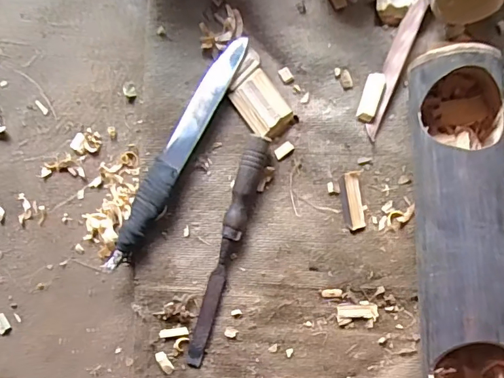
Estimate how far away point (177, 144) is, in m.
0.476
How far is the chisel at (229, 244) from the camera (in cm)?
47.6
